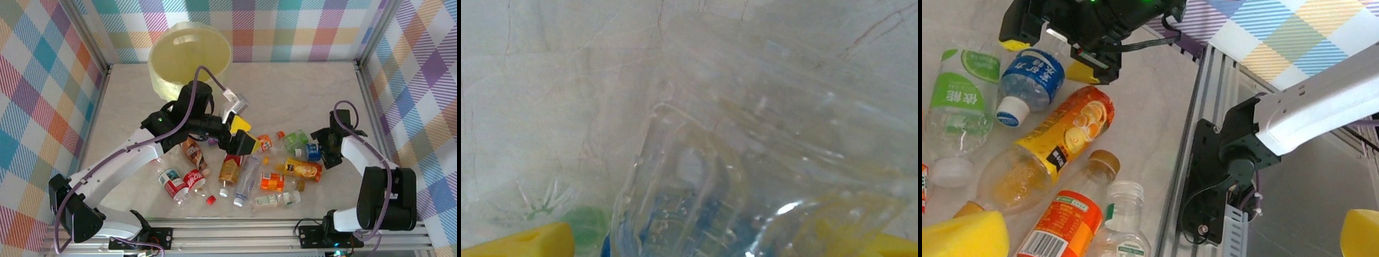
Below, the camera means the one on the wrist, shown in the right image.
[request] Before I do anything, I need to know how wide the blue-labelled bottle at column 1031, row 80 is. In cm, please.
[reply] Approximately 6.1 centimetres.
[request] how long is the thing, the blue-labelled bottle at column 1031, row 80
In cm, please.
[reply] Looks like 9.7 centimetres.
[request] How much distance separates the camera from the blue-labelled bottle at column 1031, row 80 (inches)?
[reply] Approximately 14.7 inches.
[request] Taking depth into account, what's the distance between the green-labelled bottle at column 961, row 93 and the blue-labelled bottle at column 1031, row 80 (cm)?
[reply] About 7.1 centimetres, straight-line.
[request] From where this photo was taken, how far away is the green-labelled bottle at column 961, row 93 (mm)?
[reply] About 328 millimetres.
